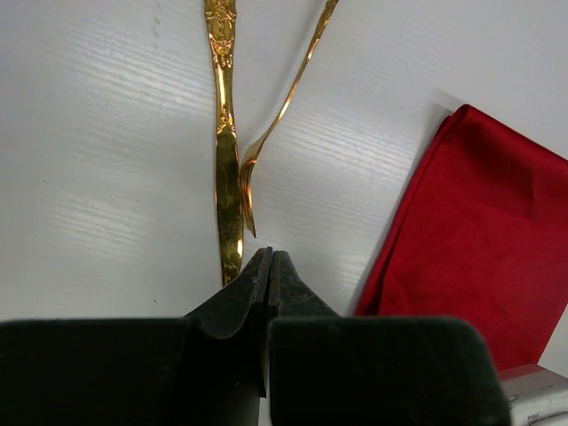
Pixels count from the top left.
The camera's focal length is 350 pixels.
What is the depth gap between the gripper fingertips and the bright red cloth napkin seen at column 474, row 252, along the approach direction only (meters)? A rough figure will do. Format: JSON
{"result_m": 0.10}
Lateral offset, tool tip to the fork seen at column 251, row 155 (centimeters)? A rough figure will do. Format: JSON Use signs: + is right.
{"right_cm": -2}
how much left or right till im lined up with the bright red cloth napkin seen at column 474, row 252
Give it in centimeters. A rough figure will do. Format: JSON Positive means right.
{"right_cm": 19}
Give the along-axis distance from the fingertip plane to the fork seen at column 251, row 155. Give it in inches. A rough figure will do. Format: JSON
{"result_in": 4}
